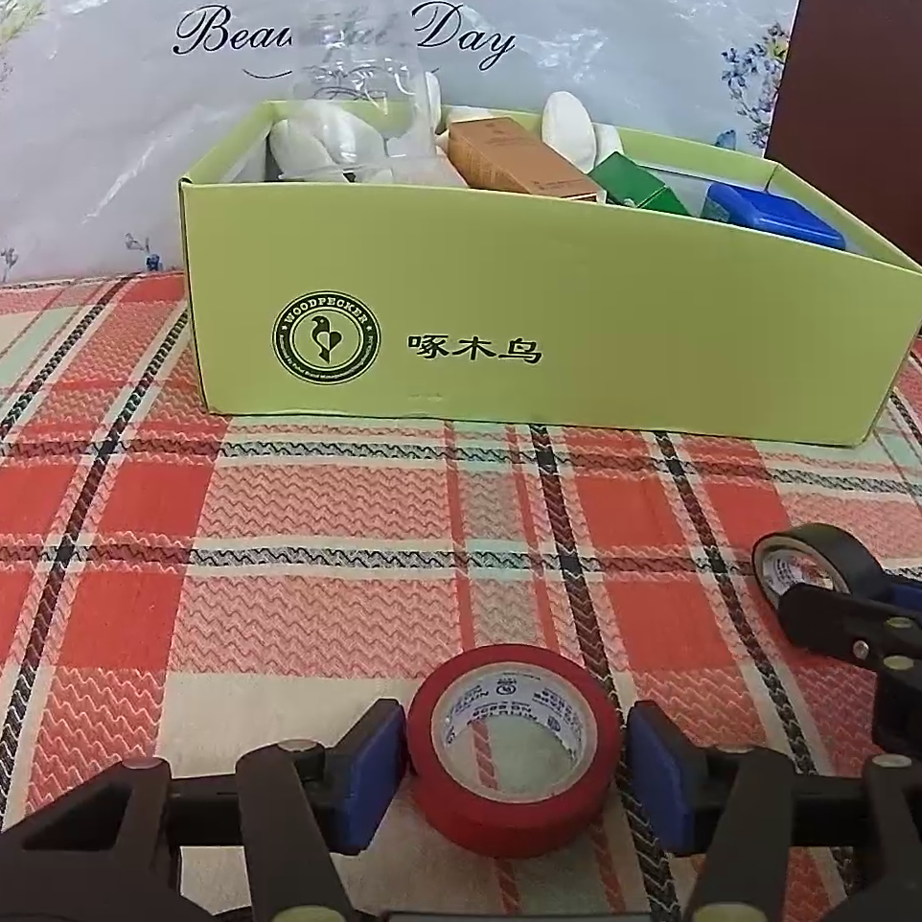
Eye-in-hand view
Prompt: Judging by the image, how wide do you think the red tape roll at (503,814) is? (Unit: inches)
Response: 1.7

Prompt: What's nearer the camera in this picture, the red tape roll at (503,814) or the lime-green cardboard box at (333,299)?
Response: red tape roll

